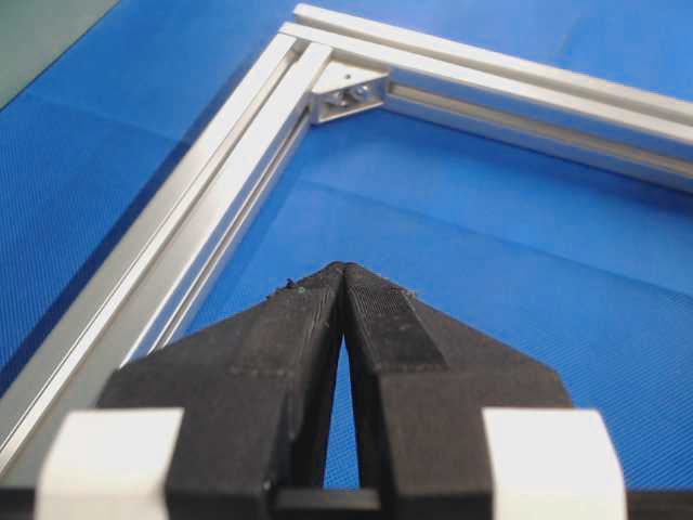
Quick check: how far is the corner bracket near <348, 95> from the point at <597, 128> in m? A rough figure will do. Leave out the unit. 0.12
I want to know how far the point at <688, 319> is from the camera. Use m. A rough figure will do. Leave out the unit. 0.28
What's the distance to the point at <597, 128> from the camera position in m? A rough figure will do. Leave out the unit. 0.32
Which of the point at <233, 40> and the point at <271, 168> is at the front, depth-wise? point at <271, 168>
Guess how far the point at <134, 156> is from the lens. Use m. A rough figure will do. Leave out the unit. 0.33
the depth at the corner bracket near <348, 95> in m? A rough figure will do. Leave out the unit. 0.35
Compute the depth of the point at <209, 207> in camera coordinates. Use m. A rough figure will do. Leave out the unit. 0.28
